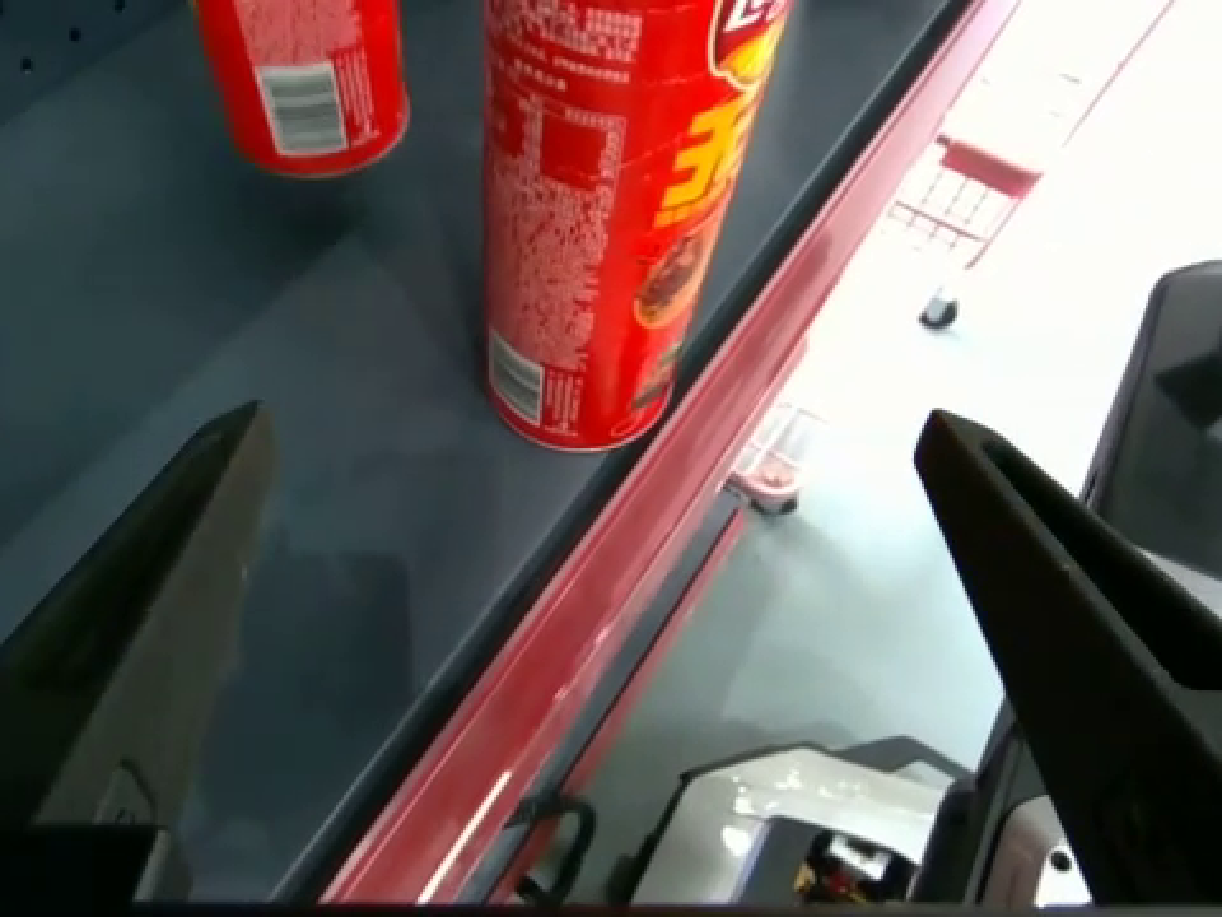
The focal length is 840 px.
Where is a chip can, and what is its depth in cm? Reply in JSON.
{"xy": [304, 54], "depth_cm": 26.0}
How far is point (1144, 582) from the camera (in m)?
0.091
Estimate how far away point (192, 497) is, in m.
0.099
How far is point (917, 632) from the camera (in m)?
1.281
